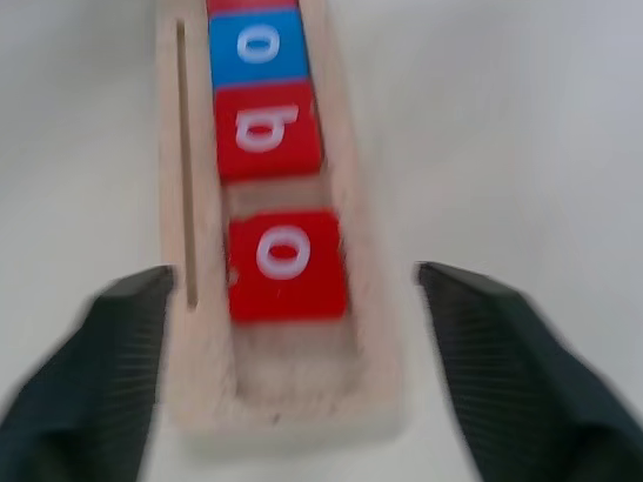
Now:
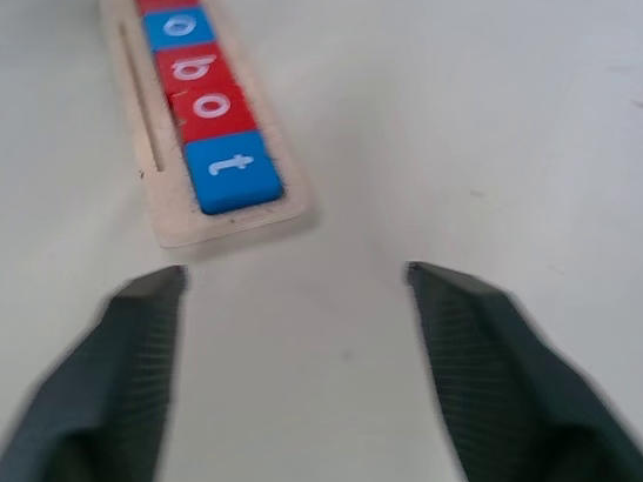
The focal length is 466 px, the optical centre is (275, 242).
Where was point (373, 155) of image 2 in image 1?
hidden
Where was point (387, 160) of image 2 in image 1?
hidden
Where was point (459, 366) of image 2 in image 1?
on the gripper
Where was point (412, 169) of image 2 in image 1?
hidden
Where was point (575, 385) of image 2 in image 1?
on the gripper
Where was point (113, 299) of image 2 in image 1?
on the gripper
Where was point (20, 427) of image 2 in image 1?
on the gripper
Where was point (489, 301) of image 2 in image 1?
on the gripper
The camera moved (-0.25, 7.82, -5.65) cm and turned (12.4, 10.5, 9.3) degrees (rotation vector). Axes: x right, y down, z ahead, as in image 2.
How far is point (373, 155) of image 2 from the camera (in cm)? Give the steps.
Same point in image 1: hidden, so can't triangulate
Depth ≈ 19.2 cm
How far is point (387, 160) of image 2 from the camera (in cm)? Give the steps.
Same point in image 1: hidden, so can't triangulate
Depth ≈ 19.1 cm
